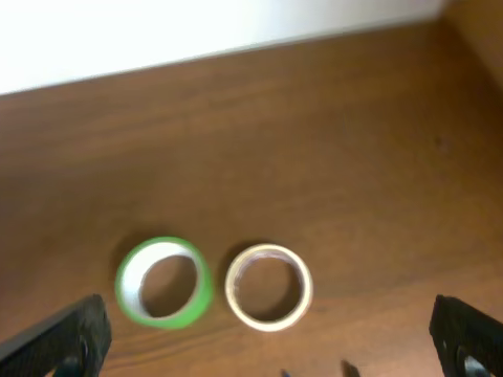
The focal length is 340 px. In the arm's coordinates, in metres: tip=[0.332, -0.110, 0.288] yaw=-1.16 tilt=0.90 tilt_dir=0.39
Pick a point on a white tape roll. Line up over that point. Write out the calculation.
White tape roll: pixel (265, 250)
Going straight down, the gripper lands at: (264, 347)
Error right in the picture ≈ -0.001 m
Error up in the picture ≈ 0.100 m
Picture right, in the arm's axes = (cos(yaw), sin(yaw)) = (cos(-1.16), sin(-1.16)) = (0.399, -0.917)
Picture up, in the arm's axes = (-sin(yaw), cos(yaw)) = (0.917, 0.399)
Move = error right × picture right + error up × picture up = -0.001 × (0.399, -0.917) + 0.100 × (0.917, 0.399) = (0.091, 0.041) m
New position = tip + move = (0.332, -0.110) + (0.091, 0.041) = (0.423, -0.069) m
Length of the move = √(0.091² + 0.041²) = 0.100 m
Lined up already (within 0.02 m)? 0.100 ≥ 0.02, so no
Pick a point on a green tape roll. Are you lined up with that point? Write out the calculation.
Green tape roll: pixel (162, 247)
Going straight down, the gripper lands at: (264, 347)
Error right in the picture ≈ -0.114 m
Error up in the picture ≈ 0.097 m
Picture right, in the arm's axes = (cos(yaw), sin(yaw)) = (cos(-1.16), sin(-1.16)) = (0.399, -0.917)
Picture up, in the arm's axes = (-sin(yaw), cos(yaw)) = (0.917, 0.399)
Move = error right × picture right + error up × picture up = -0.114 × (0.399, -0.917) + 0.097 × (0.917, 0.399) = (0.043, 0.143) m
New position = tip + move = (0.332, -0.110) + (0.043, 0.143) = (0.375, 0.033) m
Length of the move = √(0.043² + 0.143²) = 0.149 m
Lined up (within 0.02 m)? 0.149 ≥ 0.02, so no
